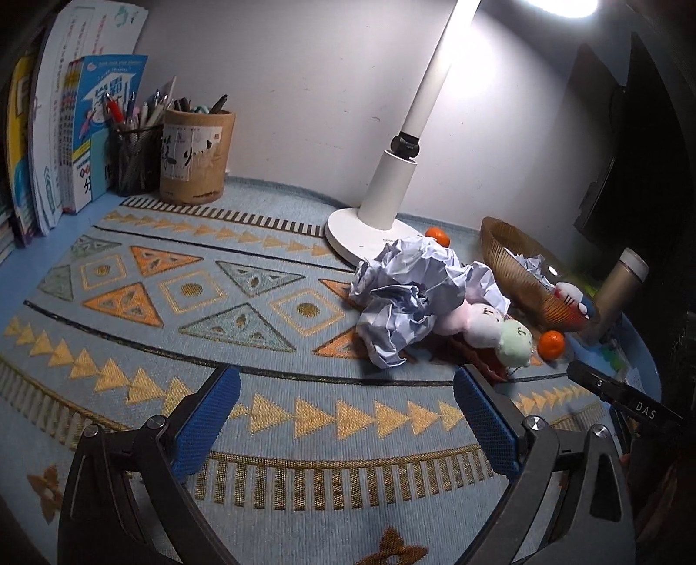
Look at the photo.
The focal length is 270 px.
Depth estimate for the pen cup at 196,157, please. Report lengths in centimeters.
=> Approximately 25.4 cm
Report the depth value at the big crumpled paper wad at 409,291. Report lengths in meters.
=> Approximately 0.191 m
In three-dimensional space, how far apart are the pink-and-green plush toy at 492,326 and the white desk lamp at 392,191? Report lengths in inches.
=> Approximately 8.1 in
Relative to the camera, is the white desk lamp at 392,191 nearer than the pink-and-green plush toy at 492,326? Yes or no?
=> No
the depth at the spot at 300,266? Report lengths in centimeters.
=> Approximately 26.6 cm
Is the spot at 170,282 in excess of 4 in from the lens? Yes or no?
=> Yes
